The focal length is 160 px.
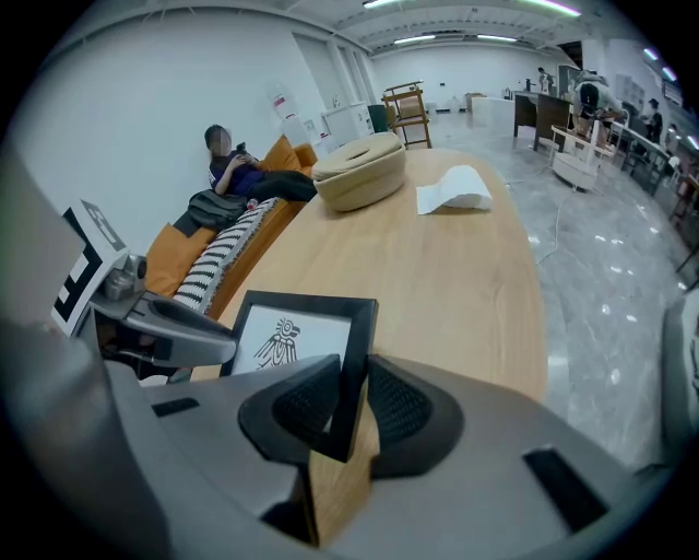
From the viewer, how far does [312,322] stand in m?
0.130

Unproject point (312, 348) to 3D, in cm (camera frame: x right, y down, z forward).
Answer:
(-3.2, 5.7, 12.2)

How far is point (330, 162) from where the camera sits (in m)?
0.327

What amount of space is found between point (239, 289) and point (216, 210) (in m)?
1.049

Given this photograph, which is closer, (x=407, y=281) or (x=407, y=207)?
(x=407, y=281)

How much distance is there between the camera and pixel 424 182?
1.069 ft

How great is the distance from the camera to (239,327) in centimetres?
14.5

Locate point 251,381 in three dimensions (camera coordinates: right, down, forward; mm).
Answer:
(-48, 50, 63)

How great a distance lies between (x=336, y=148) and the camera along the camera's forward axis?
7.488 ft

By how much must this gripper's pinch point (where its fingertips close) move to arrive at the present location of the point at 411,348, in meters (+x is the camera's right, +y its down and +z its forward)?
(0.064, 0.019, 0.046)

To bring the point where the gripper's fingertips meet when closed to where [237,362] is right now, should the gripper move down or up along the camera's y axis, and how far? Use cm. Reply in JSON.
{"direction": "down", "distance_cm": 3.2}

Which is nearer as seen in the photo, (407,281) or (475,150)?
(407,281)

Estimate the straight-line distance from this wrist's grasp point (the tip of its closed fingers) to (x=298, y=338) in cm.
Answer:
4.4

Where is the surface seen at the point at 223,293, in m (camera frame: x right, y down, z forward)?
(-0.656, 0.086, 0.697)

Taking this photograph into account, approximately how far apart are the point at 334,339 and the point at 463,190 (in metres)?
0.285

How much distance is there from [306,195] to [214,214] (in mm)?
661

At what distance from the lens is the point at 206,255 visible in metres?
0.758

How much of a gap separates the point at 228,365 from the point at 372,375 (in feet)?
0.485

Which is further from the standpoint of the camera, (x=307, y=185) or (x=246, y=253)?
(x=307, y=185)

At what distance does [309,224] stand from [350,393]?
34.7 centimetres

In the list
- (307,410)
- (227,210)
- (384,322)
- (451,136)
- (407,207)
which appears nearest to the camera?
(307,410)

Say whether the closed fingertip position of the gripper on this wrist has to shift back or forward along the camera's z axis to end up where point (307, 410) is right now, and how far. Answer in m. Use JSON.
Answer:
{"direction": "back", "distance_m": 0.035}

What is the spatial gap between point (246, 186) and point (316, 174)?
110.9cm

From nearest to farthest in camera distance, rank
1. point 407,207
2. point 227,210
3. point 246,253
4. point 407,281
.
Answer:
point 407,281 < point 407,207 < point 246,253 < point 227,210

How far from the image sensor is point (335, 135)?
2293mm

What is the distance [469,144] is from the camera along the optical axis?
1526 millimetres

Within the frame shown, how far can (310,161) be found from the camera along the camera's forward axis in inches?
47.46
